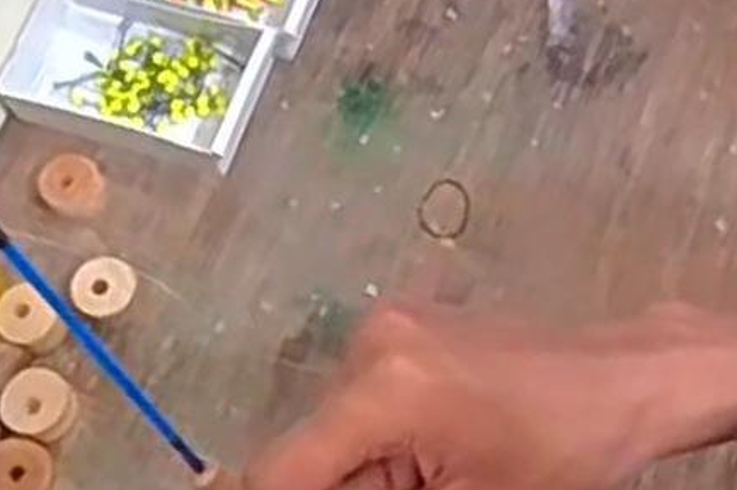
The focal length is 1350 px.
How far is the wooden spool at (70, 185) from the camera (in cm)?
76.6
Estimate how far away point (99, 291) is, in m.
0.722
